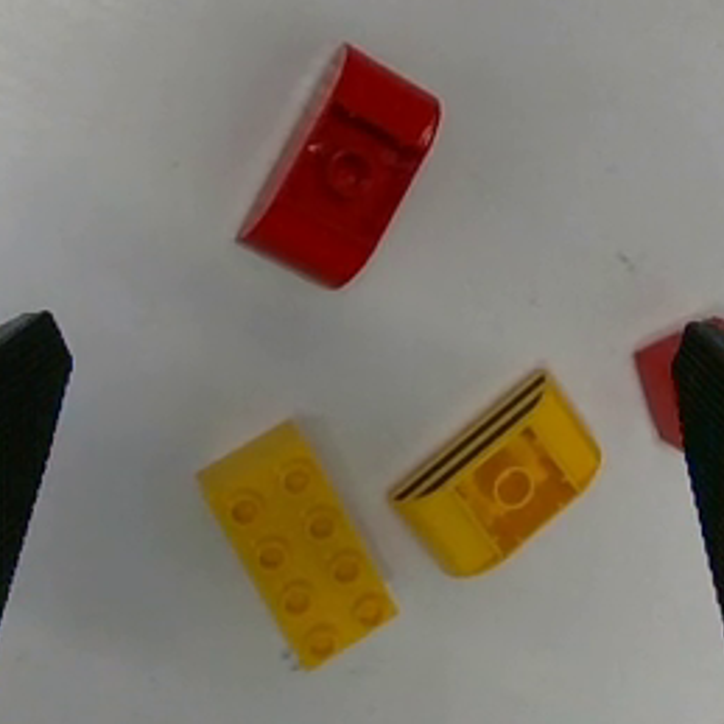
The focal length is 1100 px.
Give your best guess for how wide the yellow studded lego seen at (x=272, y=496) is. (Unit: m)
0.031 m
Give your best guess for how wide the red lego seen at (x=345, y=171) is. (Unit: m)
0.034 m
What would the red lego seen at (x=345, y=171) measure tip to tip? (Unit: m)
0.059 m
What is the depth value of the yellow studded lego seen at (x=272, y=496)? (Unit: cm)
30.2 cm
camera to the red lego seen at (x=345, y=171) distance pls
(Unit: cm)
29.7 cm
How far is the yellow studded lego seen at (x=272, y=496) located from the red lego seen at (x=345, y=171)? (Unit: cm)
9.2 cm
